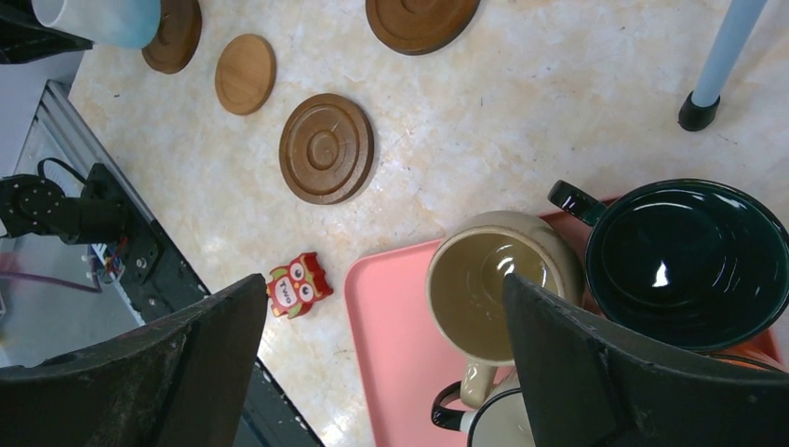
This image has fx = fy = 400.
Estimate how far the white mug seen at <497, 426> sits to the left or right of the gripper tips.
right: 0.065 m
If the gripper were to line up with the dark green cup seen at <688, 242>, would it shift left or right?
right
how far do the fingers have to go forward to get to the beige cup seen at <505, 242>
0.078 m
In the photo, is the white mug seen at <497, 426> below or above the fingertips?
below
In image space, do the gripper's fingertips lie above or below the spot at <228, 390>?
above
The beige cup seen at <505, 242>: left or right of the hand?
right
